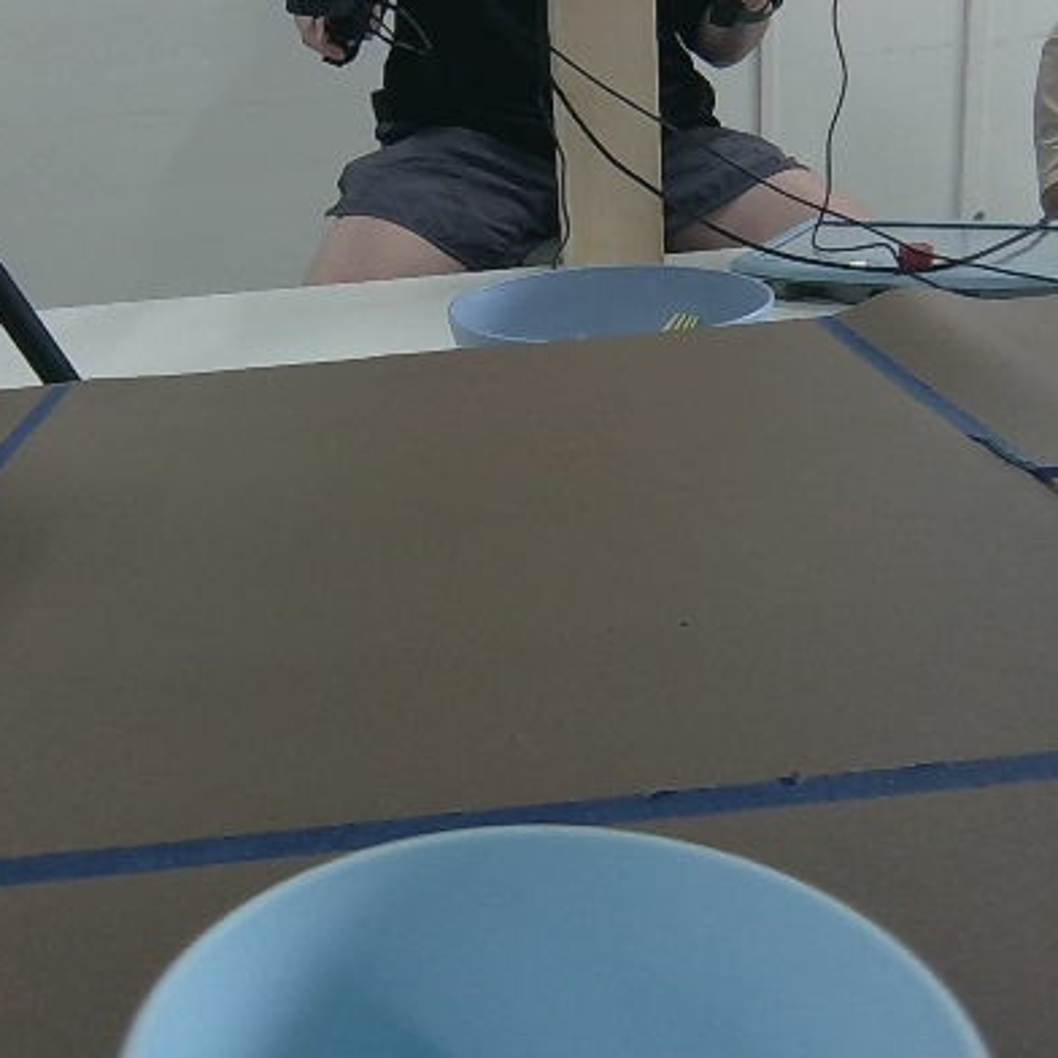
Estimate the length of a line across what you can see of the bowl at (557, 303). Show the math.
Physical size ≈ 19.7 cm
Edge pixels: (448, 314), (771, 286)
Size in pixels = sqrt((771 - 448)^2 + (314 - 286)^2) = 324 px
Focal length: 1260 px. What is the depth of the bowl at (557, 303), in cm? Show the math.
Distance from the camera = focal length * physical size / size in pixels = 1260 * 19.7 / 324 = 76.6 cm
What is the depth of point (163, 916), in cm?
26.2
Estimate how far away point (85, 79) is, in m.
2.359
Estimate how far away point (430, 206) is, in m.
1.430
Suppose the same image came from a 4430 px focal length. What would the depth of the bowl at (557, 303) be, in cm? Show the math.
Distance from the camera = focal length * physical size / size in pixels = 4430 * 19.7 / 324 = 269.4 cm
